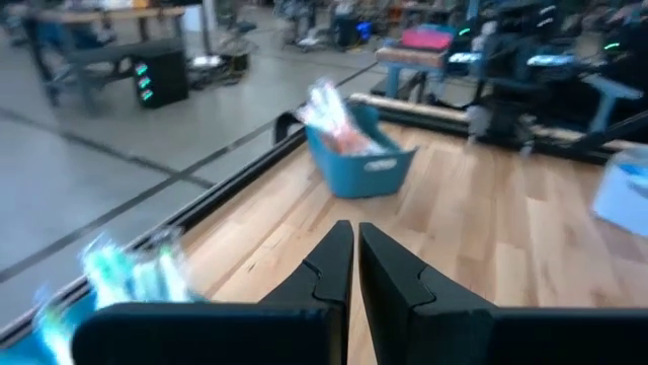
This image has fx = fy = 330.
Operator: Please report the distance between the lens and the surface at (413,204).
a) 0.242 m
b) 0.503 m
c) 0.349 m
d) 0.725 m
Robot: b
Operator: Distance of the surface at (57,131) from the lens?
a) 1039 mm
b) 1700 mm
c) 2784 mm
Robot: c
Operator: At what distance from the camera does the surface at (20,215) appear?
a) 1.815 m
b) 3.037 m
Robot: a
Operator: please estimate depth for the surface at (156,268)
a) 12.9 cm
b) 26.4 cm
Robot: b
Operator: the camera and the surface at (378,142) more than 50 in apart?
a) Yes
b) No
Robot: b
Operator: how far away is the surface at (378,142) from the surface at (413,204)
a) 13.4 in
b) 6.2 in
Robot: b
